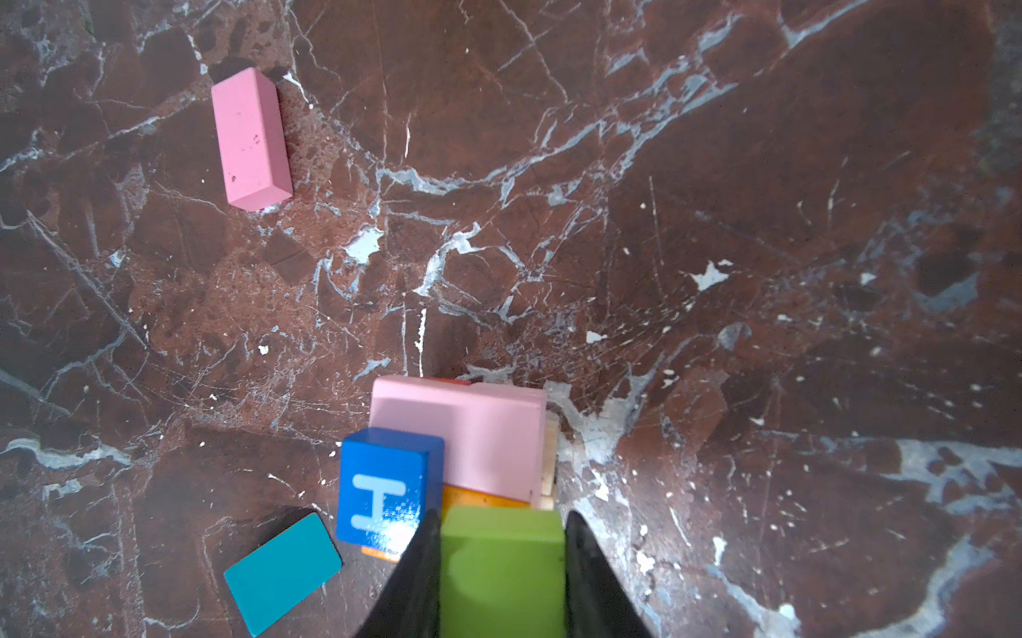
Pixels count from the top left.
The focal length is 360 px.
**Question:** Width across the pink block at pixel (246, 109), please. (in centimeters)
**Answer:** Around 3.2 cm

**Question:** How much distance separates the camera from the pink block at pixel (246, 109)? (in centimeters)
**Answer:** Around 18.3 cm

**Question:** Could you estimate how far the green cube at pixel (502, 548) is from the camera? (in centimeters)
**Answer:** Around 8.0 cm

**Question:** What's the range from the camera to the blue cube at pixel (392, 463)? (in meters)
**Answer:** Around 0.108 m

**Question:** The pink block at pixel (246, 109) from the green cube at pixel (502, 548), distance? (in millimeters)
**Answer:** Around 222 mm

